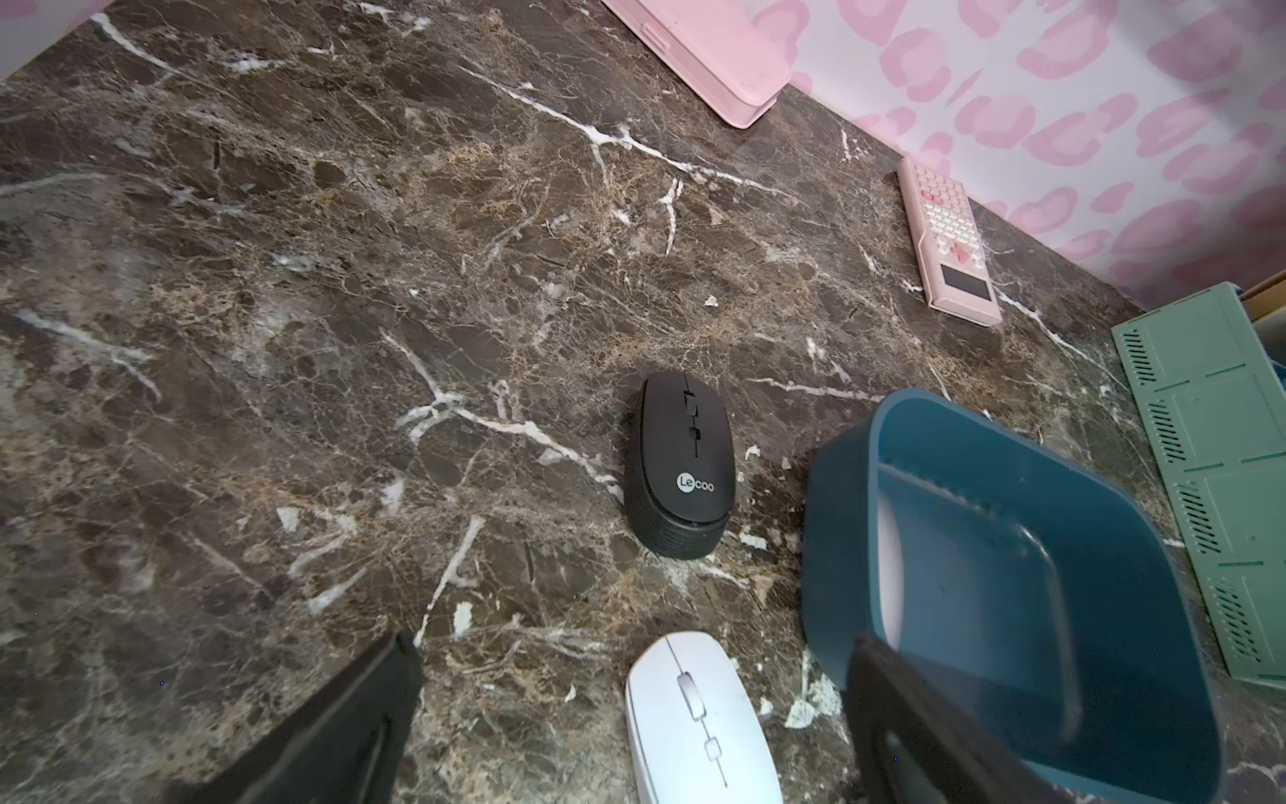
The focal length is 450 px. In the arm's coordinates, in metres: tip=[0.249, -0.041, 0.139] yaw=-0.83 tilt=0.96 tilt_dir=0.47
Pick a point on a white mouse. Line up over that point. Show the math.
White mouse: at (698, 746)
Going straight down, the gripper lands at: (529, 640)
Offset right in the image ~ 0.070 m
Offset up in the image ~ -0.038 m
Image right, in the arm's axes = (cos(yaw), sin(yaw)) = (cos(-0.83), sin(-0.83)) = (0.675, -0.738)
Image up, in the arm's axes = (-sin(yaw), cos(yaw)) = (0.738, 0.675)
Move = offset right * image right + offset up * image up = 0.070 * (0.675, -0.738) + (-0.038) * (0.738, 0.675) = (0.019, -0.077) m
Goal = tip + move = (0.249, -0.041) + (0.019, -0.077) = (0.268, -0.118) m
Length of the move = sqrt(0.019**2 + (-0.077)**2) = 0.079 m
Already lined up (within 0.02 m)? 0.079 >= 0.02, so no
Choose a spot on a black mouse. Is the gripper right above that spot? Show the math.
Black mouse: at (680, 470)
Going straight down, the gripper lands at: (529, 640)
Offset right in the image ~ 0.063 m
Offset up in the image ~ 0.071 m
Image right, in the arm's axes = (cos(yaw), sin(yaw)) = (cos(-0.83), sin(-0.83)) = (0.675, -0.738)
Image up, in the arm's axes = (-sin(yaw), cos(yaw)) = (0.738, 0.675)
Move = offset right * image right + offset up * image up = 0.063 * (0.675, -0.738) + 0.071 * (0.738, 0.675) = (0.095, 0.001) m
Goal = tip + move = (0.249, -0.041) + (0.095, 0.001) = (0.344, -0.040) m
Length of the move = sqrt(0.095**2 + 0.001**2) = 0.095 m
Lined up (within 0.02 m)? 0.095 >= 0.02, so no
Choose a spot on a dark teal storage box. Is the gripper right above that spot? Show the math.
Dark teal storage box: at (1047, 629)
Going straight down, the gripper lands at: (529, 640)
Offset right in the image ~ 0.354 m
Offset up in the image ~ 0.003 m
Image right, in the arm's axes = (cos(yaw), sin(yaw)) = (cos(-0.83), sin(-0.83)) = (0.675, -0.738)
Image up, in the arm's axes = (-sin(yaw), cos(yaw)) = (0.738, 0.675)
Move = offset right * image right + offset up * image up = 0.354 * (0.675, -0.738) + 0.003 * (0.738, 0.675) = (0.241, -0.259) m
Goal = tip + move = (0.249, -0.041) + (0.241, -0.259) = (0.490, -0.300) m
Length of the move = sqrt(0.241**2 + (-0.259)**2) = 0.354 m
Lined up (within 0.02 m)? 0.354 >= 0.02, so no
